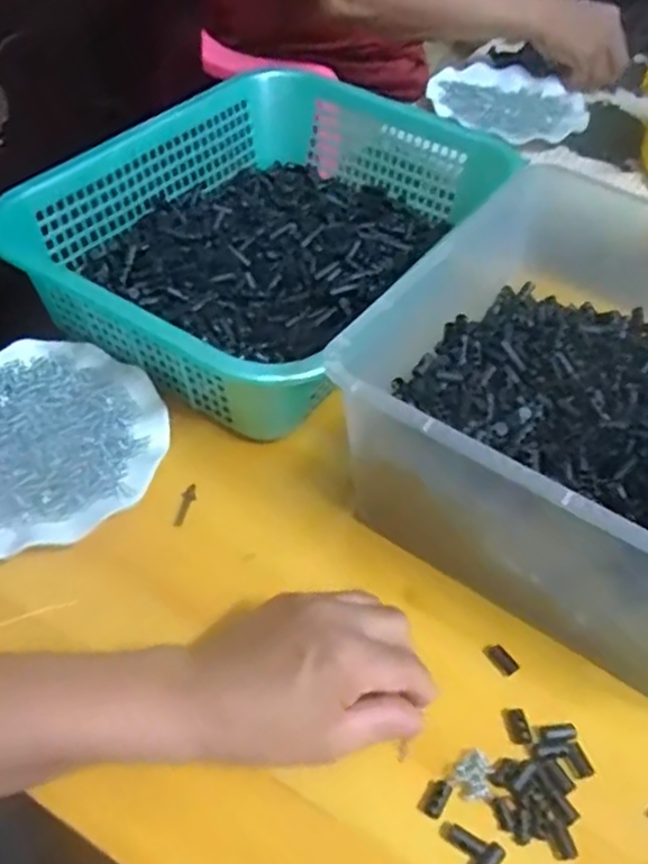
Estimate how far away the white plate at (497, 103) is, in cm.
92.2
